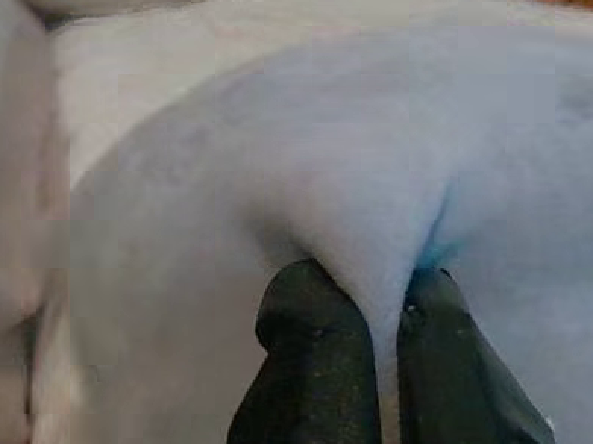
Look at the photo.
Does the spot at pixel (x=49, y=125) fall at a range of less than 1 m from the camera?
=> Yes
For this image, determine the depth of the spot at pixel (x=38, y=305).
=> Approx. 0.476 m
What's the depth to the spot at pixel (x=275, y=355)?
=> Approx. 0.072 m
If I'm looking through this camera, how far away is the spot at pixel (x=5, y=408)?
=> Approx. 0.370 m
As seen in the photo, which lies farther from the camera: the spot at pixel (x=3, y=252) or the spot at pixel (x=190, y=197)?
=> The spot at pixel (x=3, y=252)
Estimate the true distance between the spot at pixel (x=3, y=252) and the spot at pixel (x=38, y=305).
=> Approx. 0.047 m
Is the spot at pixel (x=298, y=288) in excess of 0.04 m from the lens?
=> Yes
Taking depth into account, what's the distance between the spot at pixel (x=49, y=125) and the spot at pixel (x=275, y=355)?
=> Approx. 0.739 m
